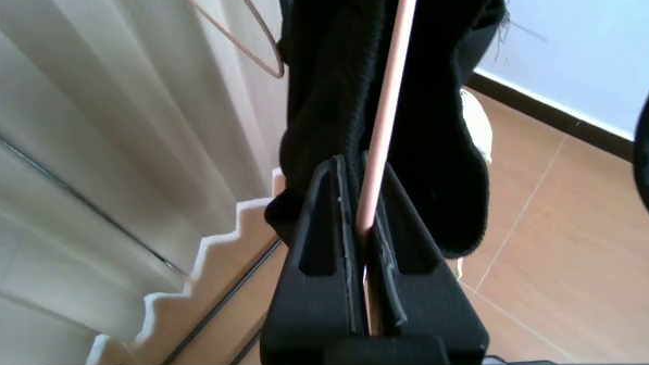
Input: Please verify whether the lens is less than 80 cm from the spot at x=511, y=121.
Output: no
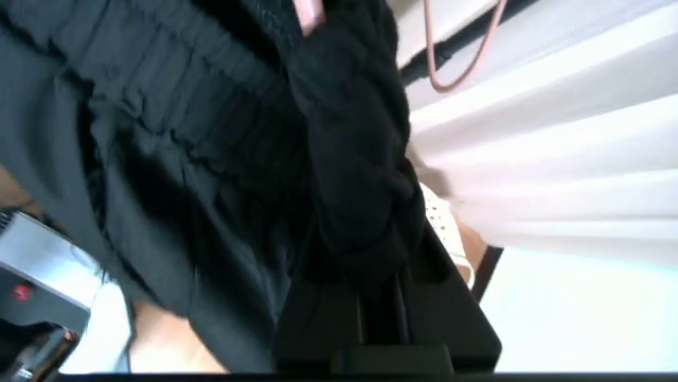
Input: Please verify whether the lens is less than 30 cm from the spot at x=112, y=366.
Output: no
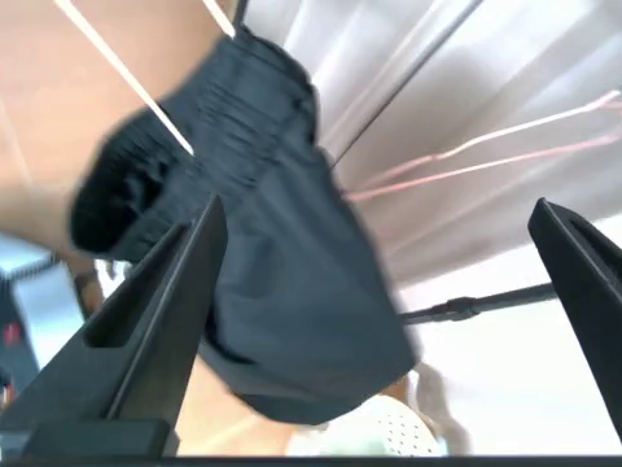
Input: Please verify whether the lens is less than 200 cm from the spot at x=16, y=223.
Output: yes
